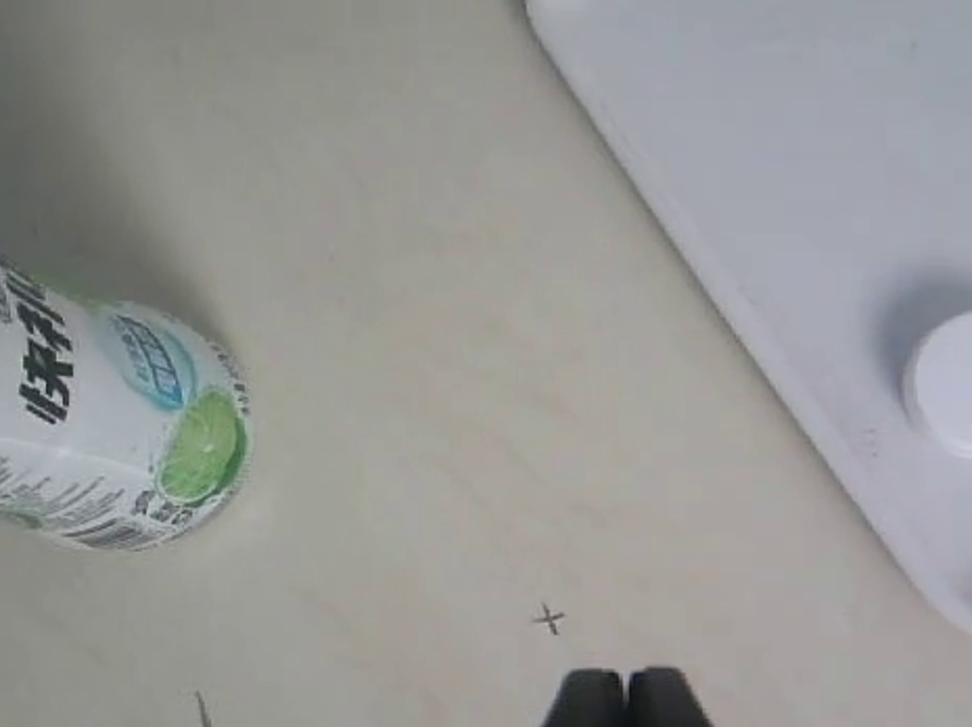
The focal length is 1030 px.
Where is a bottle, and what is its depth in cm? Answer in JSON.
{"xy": [101, 418], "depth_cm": 24.2}
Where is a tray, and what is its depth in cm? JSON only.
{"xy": [866, 172], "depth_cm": 30.0}
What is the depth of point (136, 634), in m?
0.310
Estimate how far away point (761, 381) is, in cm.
29.7
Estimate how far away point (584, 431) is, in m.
0.302
